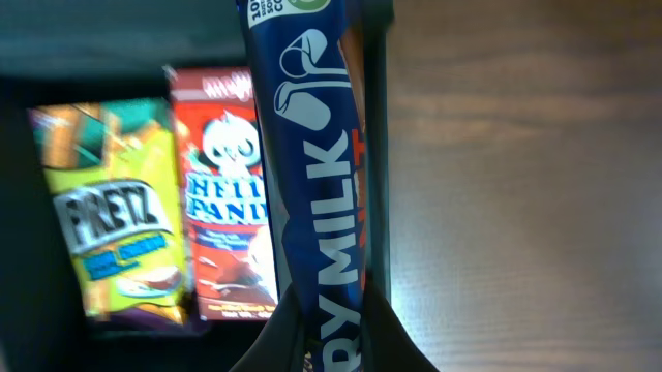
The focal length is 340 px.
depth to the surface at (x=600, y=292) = 23.4 cm.
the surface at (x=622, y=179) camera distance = 21.5 cm.
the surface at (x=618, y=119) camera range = 20.6 cm.
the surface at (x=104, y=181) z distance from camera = 18.5 cm.
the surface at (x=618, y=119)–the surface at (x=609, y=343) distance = 16.3 cm.
